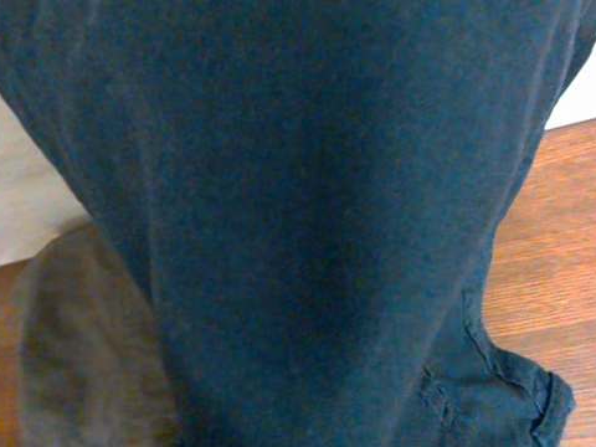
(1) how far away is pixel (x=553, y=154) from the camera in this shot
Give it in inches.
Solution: 13.0
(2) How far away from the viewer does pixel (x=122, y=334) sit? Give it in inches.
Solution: 10.7
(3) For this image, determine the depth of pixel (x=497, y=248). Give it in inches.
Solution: 12.3
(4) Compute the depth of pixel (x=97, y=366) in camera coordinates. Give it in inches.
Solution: 10.6
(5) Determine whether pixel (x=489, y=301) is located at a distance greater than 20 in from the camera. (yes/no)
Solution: No
